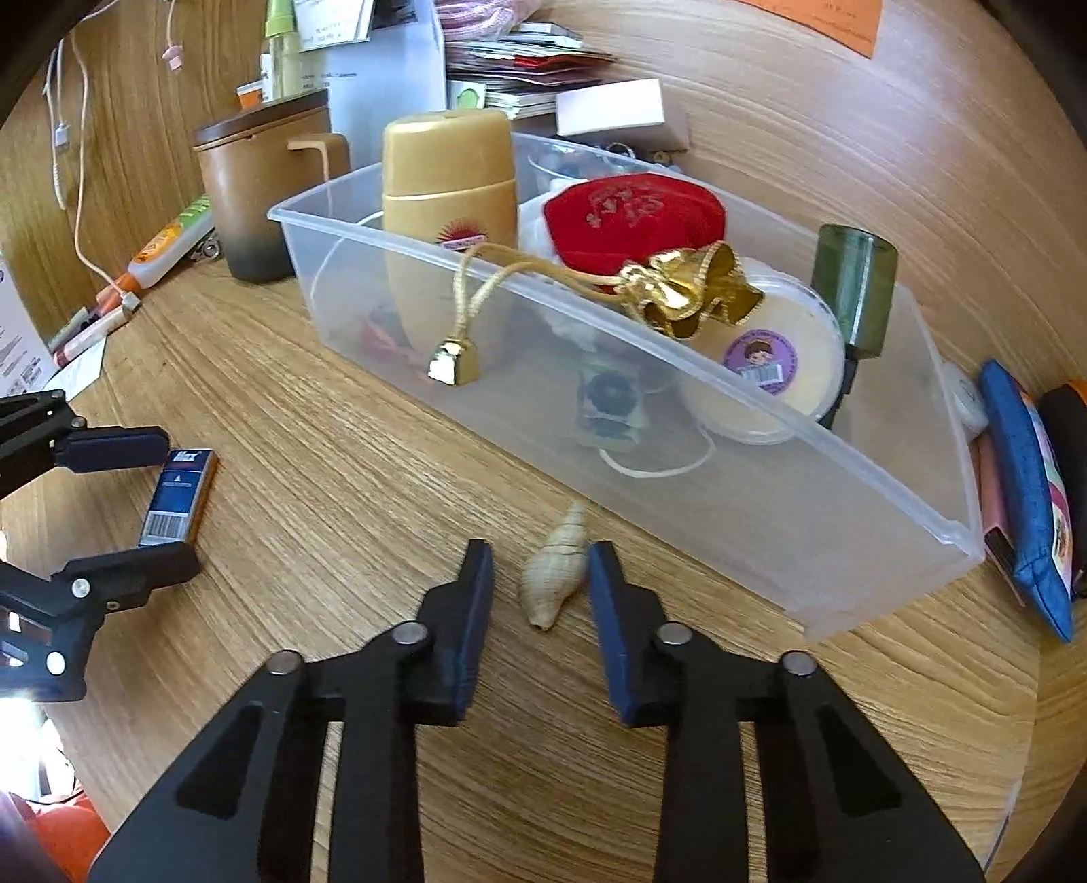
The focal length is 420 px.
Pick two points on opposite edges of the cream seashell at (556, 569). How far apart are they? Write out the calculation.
Physical size ≈ 3.3 cm
Endpoints: (525, 613), (586, 528)
Apparent size = √((586 - 525)² + (613 - 528)²) = 105 px
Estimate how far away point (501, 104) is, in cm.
18.9
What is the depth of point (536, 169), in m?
0.214
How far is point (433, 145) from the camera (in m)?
0.093
